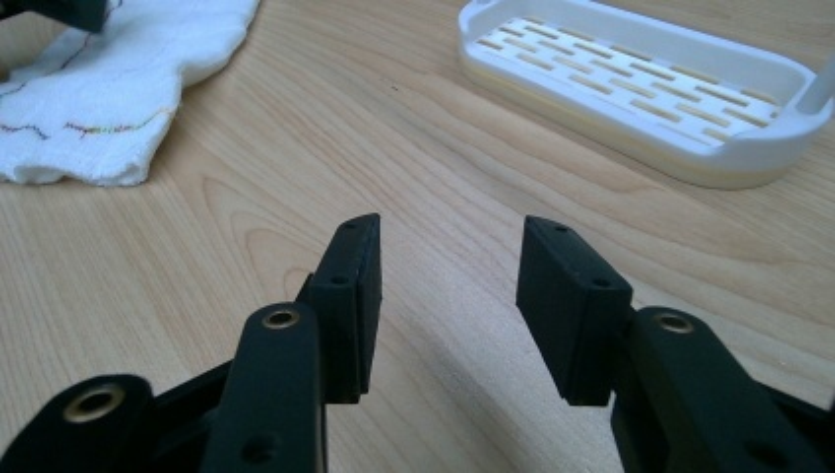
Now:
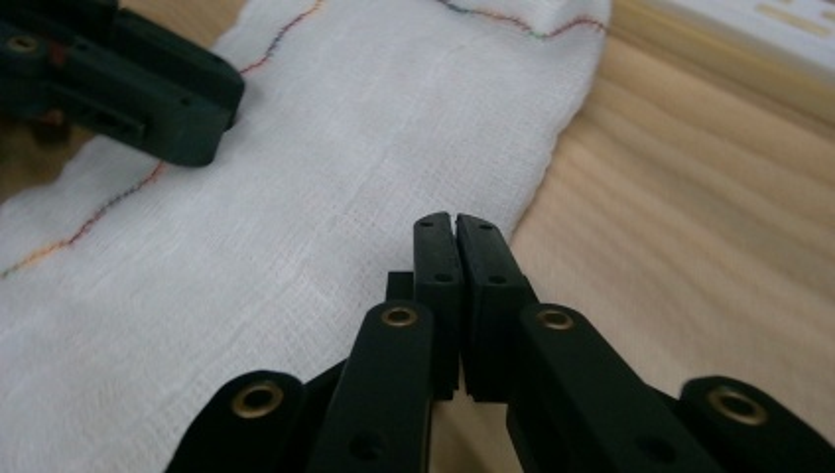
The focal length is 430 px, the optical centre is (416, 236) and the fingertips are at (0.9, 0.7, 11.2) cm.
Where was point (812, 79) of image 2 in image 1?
[599, 121]
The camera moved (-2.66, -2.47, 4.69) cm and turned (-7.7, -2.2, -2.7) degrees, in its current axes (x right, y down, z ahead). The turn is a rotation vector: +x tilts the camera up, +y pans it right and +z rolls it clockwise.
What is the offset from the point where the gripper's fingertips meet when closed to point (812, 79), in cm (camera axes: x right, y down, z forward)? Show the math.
In image 1: (599, 121)
Lens distortion: small
With the camera's turn undone = (599, 121) rotated by (7.7, 2.2, 2.7) degrees = (635, 64)
Shift in x = 635 - 812 = -177 px
Pixels from centre = 635 - 416 = 219 px
Depth = (focal length * move right - pixels from centre * move ahead) / shift = (430 * (-2.66) - 219 * 4.69) / (-177) = (-1143.8 - 1027.11) / (-177) = -2170.91 / (-177) = 12.3 cm
Right of the camera = (x - centre x) * depth / focal length = (812 - 416) * 12.3 / 430 = 11.3 cm
Down from the camera = (y - centre y) * depth / focal length = (79 - 236) * 12.3 / 430 = -4.5 cm
Offset = (right, down, depth) - fingertips = (11.3, -4.5, 12.3) - (0.9, 0.7, 11.2) = (10.4, -5.2, 1.1) cm
Between the fingers? no
